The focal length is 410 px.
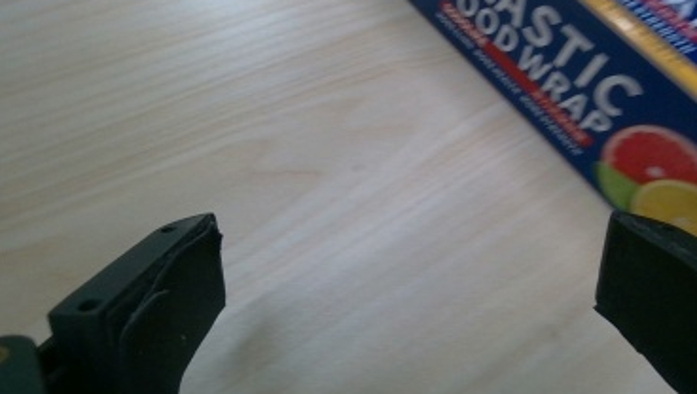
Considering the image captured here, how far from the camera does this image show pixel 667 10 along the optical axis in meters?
0.135

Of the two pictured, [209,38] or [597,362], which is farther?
[209,38]

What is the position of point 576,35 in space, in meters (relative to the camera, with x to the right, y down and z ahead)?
(0.081, -0.058, 0.142)

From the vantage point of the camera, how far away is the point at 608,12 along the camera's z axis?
0.133 m

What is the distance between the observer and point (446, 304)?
138 millimetres

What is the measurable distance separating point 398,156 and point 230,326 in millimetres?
86

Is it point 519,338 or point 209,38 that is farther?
point 209,38

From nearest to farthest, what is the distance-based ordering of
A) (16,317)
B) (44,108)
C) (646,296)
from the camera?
(646,296)
(16,317)
(44,108)

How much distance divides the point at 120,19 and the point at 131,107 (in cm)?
4.6

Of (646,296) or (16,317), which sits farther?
(16,317)

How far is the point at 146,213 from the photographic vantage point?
5.63 inches

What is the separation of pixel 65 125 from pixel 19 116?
1.6 cm

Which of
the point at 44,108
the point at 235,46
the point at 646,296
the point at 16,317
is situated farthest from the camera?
the point at 235,46

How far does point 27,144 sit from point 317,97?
0.105 meters

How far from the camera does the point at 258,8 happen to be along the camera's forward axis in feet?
0.617

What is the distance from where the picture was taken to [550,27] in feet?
0.486

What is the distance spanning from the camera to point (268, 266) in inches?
5.47

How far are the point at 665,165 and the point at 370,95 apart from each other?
0.112m

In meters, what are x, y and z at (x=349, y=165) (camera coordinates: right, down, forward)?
(0.001, -0.012, 0.158)

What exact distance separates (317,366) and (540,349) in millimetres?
75

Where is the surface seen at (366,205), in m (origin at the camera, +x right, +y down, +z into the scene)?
(0.007, 0.003, 0.151)

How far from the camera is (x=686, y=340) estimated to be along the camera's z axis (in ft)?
0.223

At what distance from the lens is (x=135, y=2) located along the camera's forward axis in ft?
0.598
